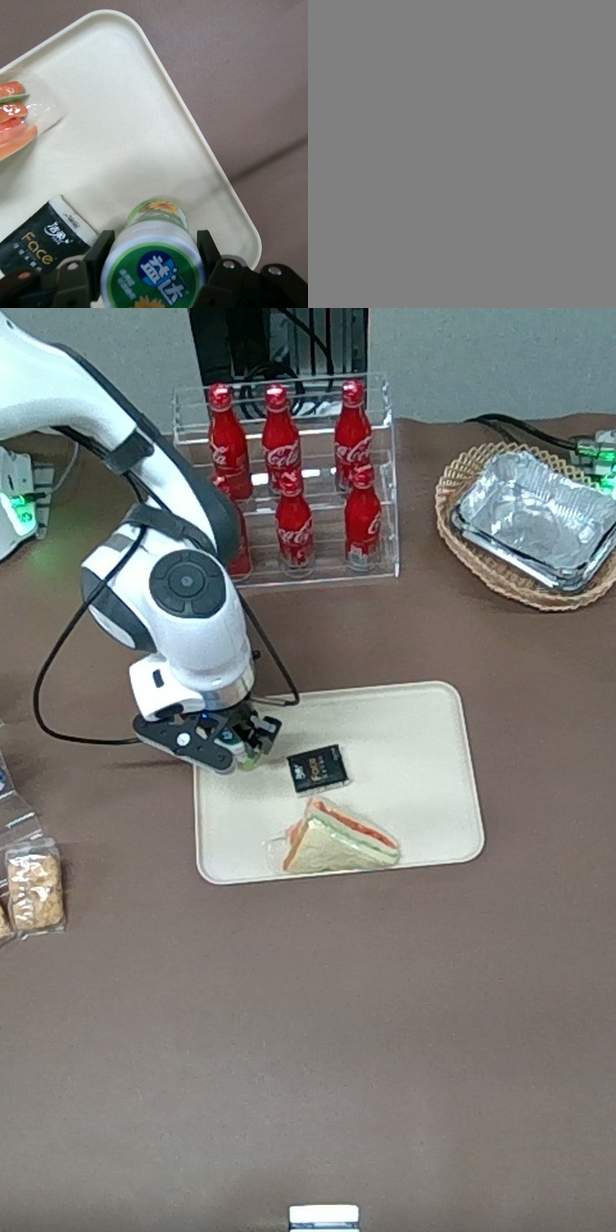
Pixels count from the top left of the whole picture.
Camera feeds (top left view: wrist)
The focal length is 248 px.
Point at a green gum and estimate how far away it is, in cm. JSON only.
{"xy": [155, 260], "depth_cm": 12.2}
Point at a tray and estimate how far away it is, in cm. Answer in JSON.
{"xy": [127, 115], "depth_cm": 21.8}
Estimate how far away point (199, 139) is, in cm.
22.0
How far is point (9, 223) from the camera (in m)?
0.23
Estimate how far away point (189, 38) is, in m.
0.21
